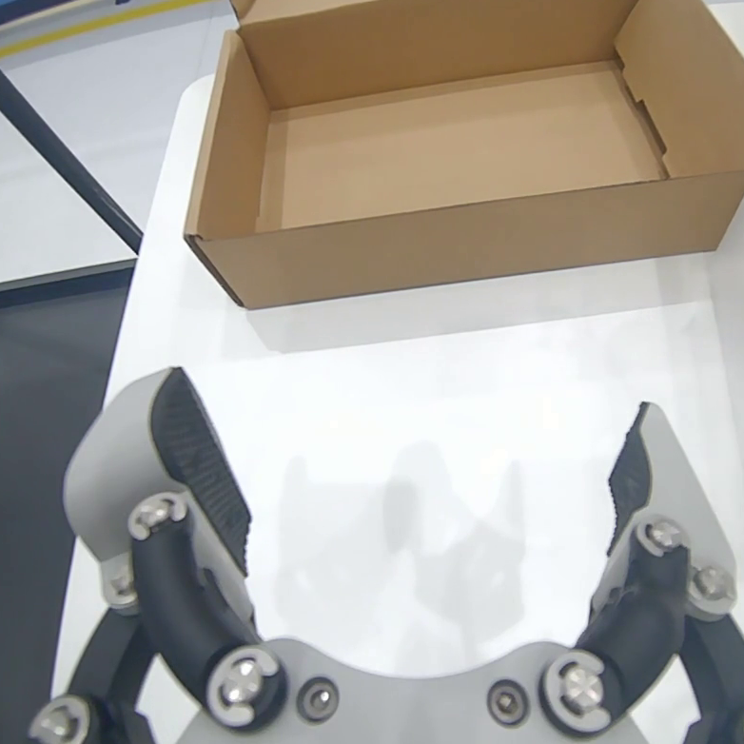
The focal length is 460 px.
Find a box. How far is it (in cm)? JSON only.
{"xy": [460, 80], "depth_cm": 35.9}
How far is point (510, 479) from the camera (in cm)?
23.1
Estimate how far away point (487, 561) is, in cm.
21.7
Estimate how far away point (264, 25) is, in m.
0.313
